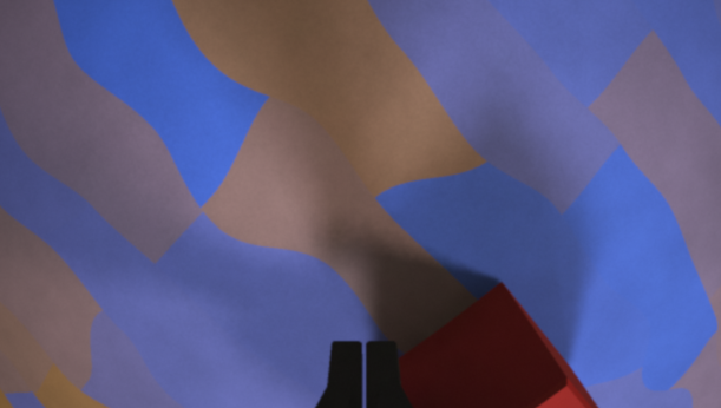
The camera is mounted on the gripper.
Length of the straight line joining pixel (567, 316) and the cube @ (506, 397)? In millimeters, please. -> ~58 mm
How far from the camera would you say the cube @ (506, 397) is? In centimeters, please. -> ~8.9 cm
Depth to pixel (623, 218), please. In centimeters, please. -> ~12.4 cm
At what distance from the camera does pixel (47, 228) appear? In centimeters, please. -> ~12.1 cm
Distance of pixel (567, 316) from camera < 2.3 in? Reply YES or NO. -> NO
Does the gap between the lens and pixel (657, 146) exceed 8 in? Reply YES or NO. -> NO
